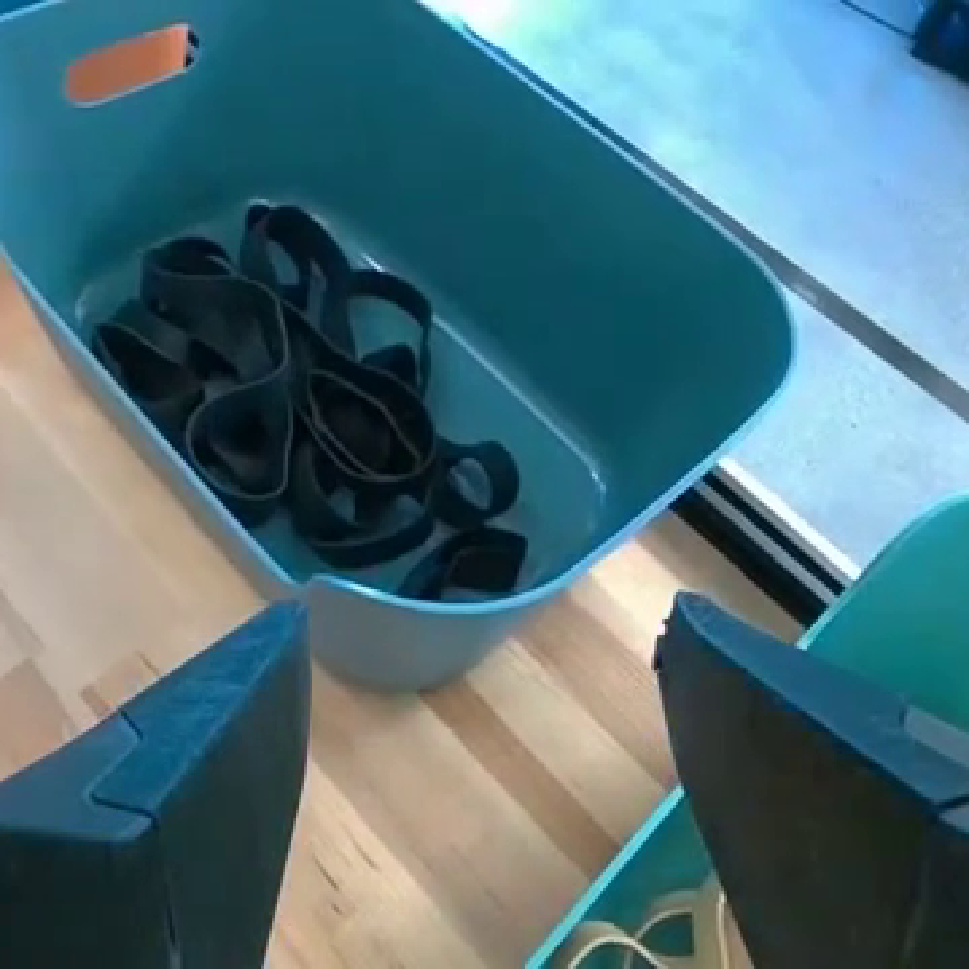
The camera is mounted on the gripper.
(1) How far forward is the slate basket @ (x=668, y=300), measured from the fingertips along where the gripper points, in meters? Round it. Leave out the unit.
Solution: 0.23
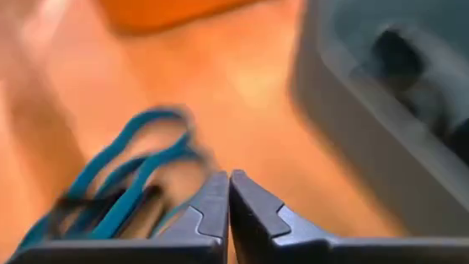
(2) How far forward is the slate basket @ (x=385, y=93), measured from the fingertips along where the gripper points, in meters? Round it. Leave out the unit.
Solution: 0.12
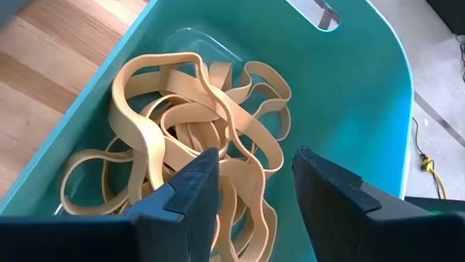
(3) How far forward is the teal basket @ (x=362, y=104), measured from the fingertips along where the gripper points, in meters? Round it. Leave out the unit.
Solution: 0.12
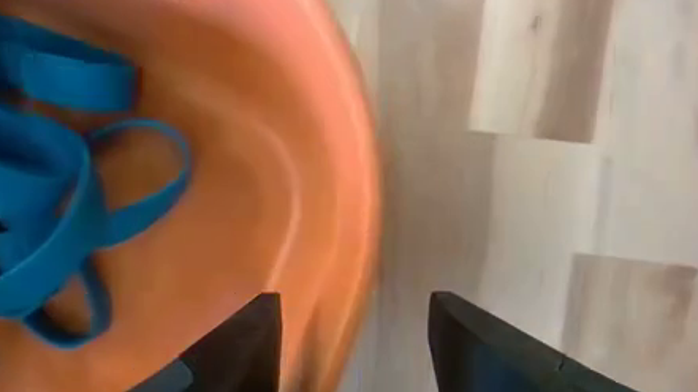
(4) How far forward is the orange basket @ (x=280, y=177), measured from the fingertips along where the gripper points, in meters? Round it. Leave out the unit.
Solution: 0.08
